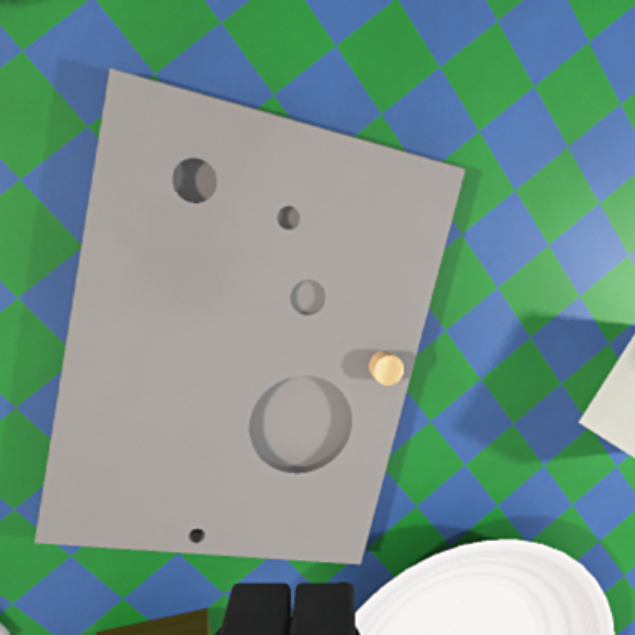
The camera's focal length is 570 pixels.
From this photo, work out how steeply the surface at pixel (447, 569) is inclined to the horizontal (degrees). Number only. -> 30
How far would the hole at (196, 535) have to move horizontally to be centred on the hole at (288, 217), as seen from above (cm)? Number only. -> 16
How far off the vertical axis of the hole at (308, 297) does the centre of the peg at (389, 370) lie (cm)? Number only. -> 5
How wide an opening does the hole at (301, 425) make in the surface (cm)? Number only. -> 5
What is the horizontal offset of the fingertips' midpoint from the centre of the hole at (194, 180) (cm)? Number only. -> 8
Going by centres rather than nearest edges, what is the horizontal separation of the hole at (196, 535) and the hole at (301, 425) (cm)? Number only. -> 7
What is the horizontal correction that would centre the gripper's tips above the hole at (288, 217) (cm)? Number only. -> 6
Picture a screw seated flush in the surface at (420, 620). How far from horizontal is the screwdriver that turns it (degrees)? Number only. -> 90
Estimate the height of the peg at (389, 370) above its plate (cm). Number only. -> 1
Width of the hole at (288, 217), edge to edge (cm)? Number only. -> 1
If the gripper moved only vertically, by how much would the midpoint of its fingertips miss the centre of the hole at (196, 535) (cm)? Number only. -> 10
